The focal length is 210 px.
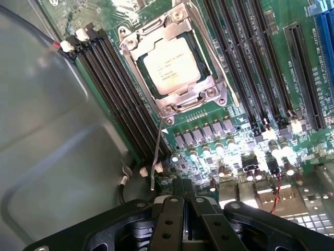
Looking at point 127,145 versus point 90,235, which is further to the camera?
point 127,145

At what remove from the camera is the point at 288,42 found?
160mm

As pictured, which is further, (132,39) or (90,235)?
(132,39)

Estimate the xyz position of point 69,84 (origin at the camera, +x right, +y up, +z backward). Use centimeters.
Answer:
(-9.5, 4.2, -19.9)

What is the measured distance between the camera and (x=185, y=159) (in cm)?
23.3

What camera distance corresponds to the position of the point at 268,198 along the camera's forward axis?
0.689ft

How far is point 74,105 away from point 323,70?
0.219m

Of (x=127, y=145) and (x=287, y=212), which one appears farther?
(x=127, y=145)

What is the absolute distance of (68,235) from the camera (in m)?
0.078

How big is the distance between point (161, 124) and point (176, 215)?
13.1 centimetres

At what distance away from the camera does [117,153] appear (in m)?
0.234

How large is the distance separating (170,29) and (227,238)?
15.6cm

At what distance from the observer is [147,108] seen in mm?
216

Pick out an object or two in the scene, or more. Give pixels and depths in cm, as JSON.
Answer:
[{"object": "cpu", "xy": [171, 65], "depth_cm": 18.2}]

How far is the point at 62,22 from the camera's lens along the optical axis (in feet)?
0.644

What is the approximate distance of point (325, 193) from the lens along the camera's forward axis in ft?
0.611

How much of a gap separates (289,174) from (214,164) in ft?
0.239

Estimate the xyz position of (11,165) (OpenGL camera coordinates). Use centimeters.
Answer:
(-10.0, -2.4, -13.1)
